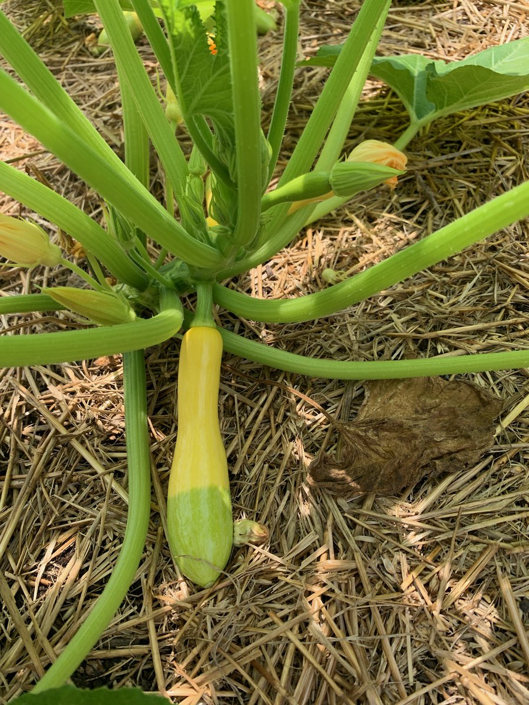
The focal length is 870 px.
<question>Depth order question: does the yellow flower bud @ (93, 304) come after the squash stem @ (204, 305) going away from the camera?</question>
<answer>no</answer>
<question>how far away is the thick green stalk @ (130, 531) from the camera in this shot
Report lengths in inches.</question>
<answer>approximately 22.6 in</answer>
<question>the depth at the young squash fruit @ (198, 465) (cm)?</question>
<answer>approximately 59.0 cm</answer>
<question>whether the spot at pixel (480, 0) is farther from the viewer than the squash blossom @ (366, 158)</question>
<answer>yes</answer>
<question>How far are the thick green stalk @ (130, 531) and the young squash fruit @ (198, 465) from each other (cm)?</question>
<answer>approximately 6.2 cm</answer>
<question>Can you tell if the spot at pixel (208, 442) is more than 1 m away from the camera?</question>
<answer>no</answer>
